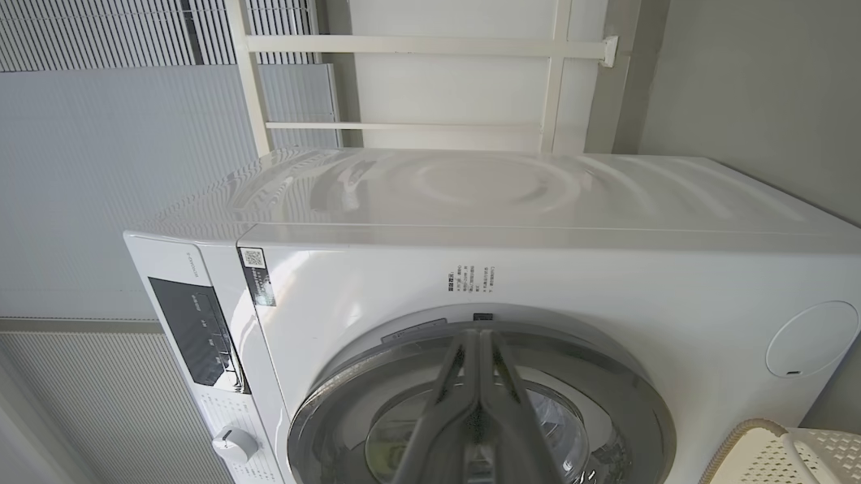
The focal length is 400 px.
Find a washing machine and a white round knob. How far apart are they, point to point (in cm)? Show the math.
Washing machine: at (674, 291), depth ≈ 39.8 cm
White round knob: at (234, 442), depth ≈ 48.7 cm
Difference across the image ≈ 53.9 cm
Depth difference = 48.7 - 39.8 = 8.9 cm
Total distance = √(difference across the image² + depth difference²) = √(53.9² + 8.9²) = 54.6 cm
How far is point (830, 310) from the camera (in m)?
0.411
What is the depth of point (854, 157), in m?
0.454
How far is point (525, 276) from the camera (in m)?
0.387
